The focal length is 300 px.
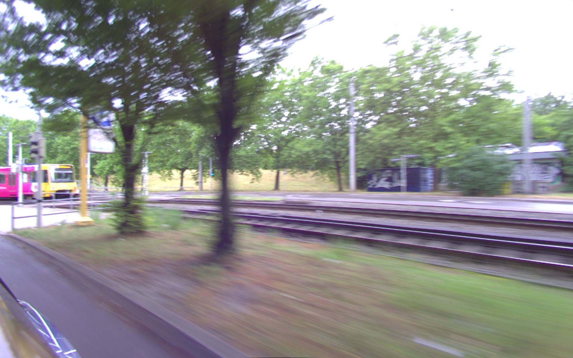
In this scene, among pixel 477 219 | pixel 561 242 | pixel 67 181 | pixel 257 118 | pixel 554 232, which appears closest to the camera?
pixel 257 118

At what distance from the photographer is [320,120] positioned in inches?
1140

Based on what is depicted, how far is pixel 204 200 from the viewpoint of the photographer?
75.6 ft

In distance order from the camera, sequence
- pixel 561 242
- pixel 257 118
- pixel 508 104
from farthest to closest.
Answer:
pixel 508 104 → pixel 561 242 → pixel 257 118

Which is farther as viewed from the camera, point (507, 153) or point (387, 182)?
point (387, 182)

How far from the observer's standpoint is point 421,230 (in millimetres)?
8172

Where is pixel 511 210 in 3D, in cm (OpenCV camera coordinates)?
(872, 121, 1132)

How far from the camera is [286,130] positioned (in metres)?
34.2

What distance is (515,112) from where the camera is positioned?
21579 mm

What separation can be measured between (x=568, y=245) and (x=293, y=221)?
22.7ft

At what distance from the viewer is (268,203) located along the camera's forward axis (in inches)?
757

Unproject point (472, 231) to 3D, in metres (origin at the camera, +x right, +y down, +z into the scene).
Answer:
(4.76, 1.30, 7.46)

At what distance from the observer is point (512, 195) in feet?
62.9

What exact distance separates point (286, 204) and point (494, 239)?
12.7 meters

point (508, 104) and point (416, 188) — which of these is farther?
point (416, 188)

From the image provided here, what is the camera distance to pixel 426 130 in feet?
77.3

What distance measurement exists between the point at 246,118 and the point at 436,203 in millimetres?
14306

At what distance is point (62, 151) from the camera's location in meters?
55.3

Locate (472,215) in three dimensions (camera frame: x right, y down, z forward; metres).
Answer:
(7.03, 1.35, 10.98)

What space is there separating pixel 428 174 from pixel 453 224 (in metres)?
24.9

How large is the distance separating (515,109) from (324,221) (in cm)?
2385

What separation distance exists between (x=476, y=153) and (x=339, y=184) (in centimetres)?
1805

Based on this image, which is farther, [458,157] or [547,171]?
[547,171]
